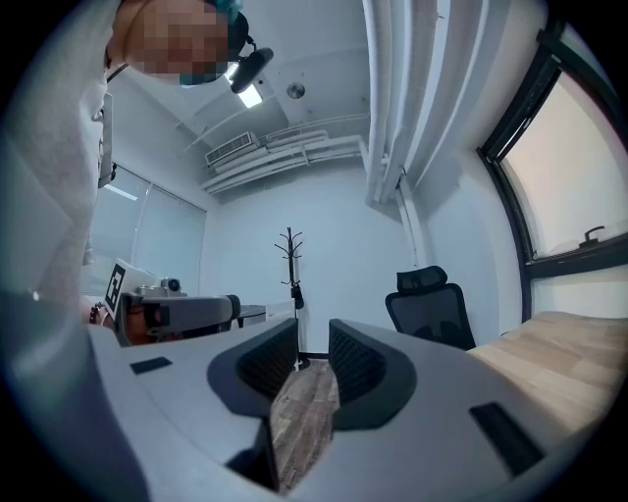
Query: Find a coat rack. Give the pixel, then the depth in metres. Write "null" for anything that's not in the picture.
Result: (289, 259), 1.83 metres
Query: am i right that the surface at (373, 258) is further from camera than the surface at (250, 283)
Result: no
